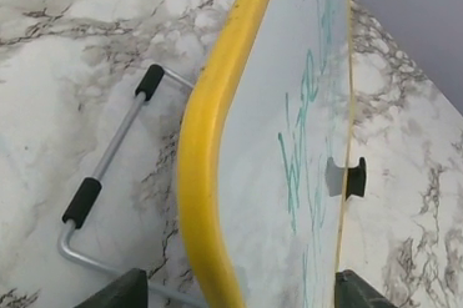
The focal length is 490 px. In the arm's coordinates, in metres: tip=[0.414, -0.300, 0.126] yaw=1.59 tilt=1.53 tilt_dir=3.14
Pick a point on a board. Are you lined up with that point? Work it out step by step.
Board: pixel (266, 125)
Going straight down, the gripper lands at: (242, 283)
Error right in the image ≈ -0.023 m, after correcting for the viewing angle (in raw pixels, the point is right of the landing spot)
Error up in the image ≈ 0.012 m
Image right, in the arm's axes = (cos(yaw), sin(yaw)) = (cos(1.59), sin(1.59)) = (-0.019, 1.000)
Image up, in the arm's axes = (-sin(yaw), cos(yaw)) = (-1.000, -0.019)
Move = error right × image right + error up × image up = -0.023 × (-0.019, 1.000) + 0.012 × (-1.000, -0.019) = (-0.012, -0.023) m
New position = tip + move = (0.414, -0.300) + (-0.012, -0.023) = (0.402, -0.323) m
Length of the move = √((-0.012)² + (-0.023)²) = 0.026 m
Lined up (within 0.02 m)? 0.026 ≥ 0.02, so no
